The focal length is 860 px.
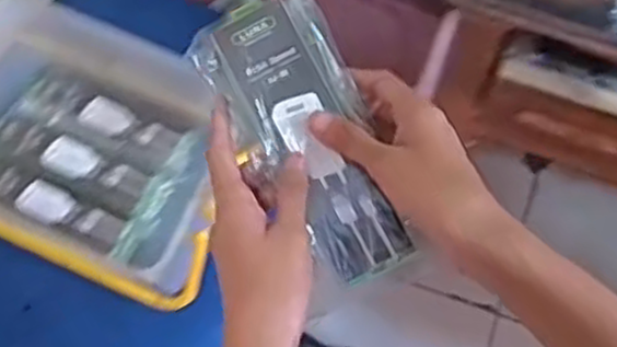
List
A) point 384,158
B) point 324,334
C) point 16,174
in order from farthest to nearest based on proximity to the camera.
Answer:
point 324,334
point 16,174
point 384,158

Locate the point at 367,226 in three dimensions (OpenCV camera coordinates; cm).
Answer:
(3.2, 2.9, 47.0)

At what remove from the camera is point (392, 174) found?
1.460 ft

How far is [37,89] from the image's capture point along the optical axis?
2.802 ft

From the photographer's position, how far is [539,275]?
0.41 meters

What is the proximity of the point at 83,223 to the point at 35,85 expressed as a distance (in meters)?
0.16

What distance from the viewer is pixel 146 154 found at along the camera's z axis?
0.83m

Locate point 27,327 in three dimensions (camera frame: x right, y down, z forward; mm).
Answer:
(-273, 150, 839)

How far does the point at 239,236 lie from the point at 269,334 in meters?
0.05

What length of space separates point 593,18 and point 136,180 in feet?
1.44

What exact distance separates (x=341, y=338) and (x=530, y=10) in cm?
74.4

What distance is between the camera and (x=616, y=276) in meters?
1.31

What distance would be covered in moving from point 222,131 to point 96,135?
0.40m

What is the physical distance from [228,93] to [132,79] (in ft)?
1.16

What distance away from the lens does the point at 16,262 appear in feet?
2.77

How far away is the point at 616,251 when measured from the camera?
130.1cm

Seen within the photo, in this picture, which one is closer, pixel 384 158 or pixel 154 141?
pixel 384 158

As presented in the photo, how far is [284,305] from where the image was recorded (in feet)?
1.38

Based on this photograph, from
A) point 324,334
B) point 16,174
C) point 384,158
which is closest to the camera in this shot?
point 384,158

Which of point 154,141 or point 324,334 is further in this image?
point 324,334

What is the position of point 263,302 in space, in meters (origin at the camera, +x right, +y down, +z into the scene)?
(-0.022, 0.063, 0.422)

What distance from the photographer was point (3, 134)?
82.0cm
